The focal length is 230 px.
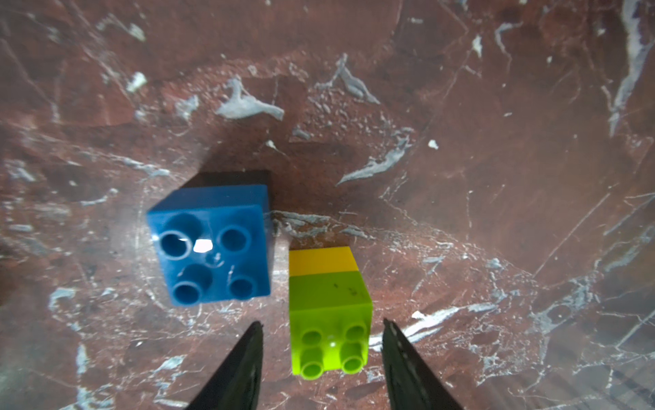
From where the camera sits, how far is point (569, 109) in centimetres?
11.3

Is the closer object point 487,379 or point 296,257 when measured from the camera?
point 296,257

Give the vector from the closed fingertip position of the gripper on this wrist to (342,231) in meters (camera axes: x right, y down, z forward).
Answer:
(0.010, -0.036, 0.024)

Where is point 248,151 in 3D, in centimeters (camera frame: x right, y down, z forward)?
(-3.2, -2.0, 9.9)

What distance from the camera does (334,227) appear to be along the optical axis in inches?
4.62

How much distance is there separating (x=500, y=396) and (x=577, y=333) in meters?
0.078

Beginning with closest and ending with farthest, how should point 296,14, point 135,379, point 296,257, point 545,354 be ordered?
point 296,14, point 296,257, point 135,379, point 545,354

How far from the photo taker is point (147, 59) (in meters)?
0.083

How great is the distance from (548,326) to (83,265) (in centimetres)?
29.3

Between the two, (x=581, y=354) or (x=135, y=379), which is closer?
(x=135, y=379)

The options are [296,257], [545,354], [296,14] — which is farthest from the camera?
[545,354]

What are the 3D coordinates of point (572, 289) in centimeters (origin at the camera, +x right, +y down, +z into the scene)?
(17.5, 5.7, 16.0)

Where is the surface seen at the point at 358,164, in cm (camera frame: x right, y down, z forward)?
(1.7, -1.6, 10.8)

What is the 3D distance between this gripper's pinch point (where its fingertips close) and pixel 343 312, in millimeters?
16

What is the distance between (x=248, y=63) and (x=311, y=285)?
0.086m

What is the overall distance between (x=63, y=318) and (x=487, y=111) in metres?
0.227

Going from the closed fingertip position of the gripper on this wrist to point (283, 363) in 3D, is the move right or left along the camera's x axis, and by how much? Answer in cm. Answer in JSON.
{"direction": "left", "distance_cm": 2.5}

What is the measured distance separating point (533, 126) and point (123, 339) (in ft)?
0.774

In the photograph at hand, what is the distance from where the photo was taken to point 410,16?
0.295 ft

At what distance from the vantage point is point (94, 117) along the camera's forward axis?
0.087m

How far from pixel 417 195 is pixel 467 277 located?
2.63 inches

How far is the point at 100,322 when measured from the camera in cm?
11.8

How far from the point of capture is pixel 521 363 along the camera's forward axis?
0.182 m

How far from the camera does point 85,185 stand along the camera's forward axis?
9.5 centimetres

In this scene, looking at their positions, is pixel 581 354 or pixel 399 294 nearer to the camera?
pixel 399 294

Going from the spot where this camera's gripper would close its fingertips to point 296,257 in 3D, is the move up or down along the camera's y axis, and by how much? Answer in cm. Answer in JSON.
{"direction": "up", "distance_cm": 2.5}

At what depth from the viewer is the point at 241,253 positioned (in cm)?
6.9
